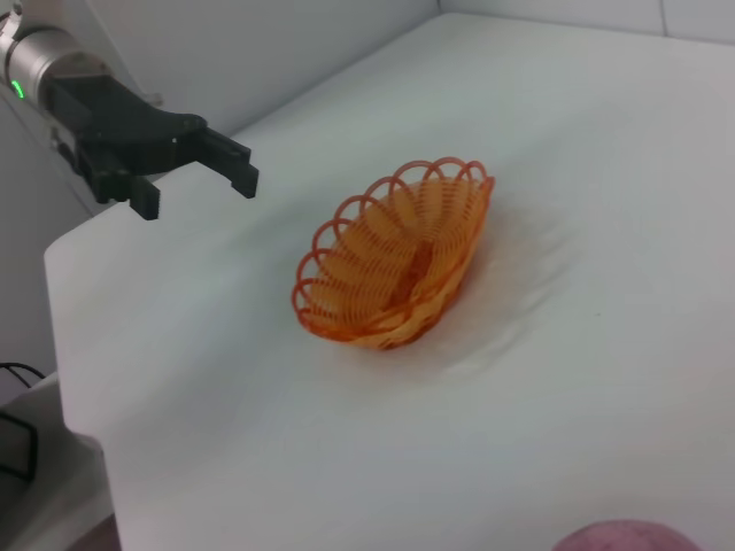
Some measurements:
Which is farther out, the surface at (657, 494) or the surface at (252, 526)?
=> The surface at (252, 526).
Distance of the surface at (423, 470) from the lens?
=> ~351mm.
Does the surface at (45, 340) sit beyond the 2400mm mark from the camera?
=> No.
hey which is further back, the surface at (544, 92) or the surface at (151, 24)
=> The surface at (151, 24).
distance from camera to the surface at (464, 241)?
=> ~451mm.
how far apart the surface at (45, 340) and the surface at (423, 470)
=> ~1170mm.
